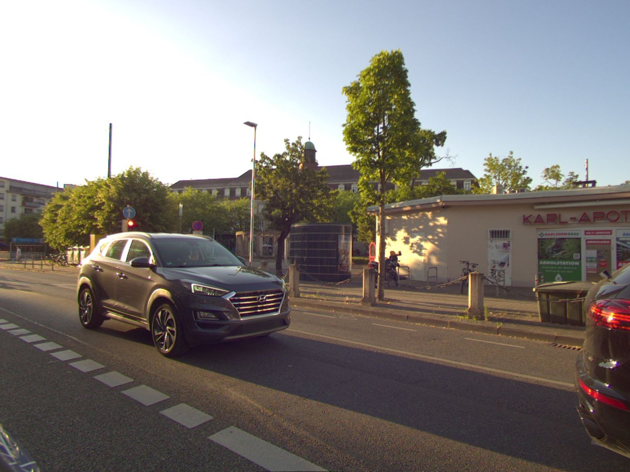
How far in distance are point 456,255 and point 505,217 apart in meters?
2.63

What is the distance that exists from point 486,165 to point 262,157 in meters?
21.1

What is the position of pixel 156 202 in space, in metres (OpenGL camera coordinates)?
(-11.58, 2.40, -28.46)

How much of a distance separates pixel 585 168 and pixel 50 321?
44415 millimetres

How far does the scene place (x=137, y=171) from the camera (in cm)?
2913

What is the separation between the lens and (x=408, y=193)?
2835 centimetres

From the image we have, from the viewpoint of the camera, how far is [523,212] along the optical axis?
56.7 feet

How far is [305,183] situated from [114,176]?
18.0m

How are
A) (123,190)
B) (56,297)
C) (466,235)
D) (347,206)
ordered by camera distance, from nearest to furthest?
(56,297)
(466,235)
(123,190)
(347,206)

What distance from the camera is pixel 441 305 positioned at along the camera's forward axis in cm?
1088

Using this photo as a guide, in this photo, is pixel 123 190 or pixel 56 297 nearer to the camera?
pixel 56 297

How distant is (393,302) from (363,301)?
898mm

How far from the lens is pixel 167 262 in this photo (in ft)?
18.0

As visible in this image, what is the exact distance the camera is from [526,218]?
56.3 feet

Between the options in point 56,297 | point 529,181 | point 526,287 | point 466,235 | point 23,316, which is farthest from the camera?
point 529,181

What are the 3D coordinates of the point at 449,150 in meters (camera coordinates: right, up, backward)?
(8.73, 5.45, -25.73)

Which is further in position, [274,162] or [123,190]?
[123,190]

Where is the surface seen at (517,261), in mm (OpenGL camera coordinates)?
(8826, -1097, -17308)

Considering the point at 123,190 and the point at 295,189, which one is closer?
the point at 295,189

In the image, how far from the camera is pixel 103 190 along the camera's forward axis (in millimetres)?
28600

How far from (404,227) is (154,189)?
19336 mm

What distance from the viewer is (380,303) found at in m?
11.1

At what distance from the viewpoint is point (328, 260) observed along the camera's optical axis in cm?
1796
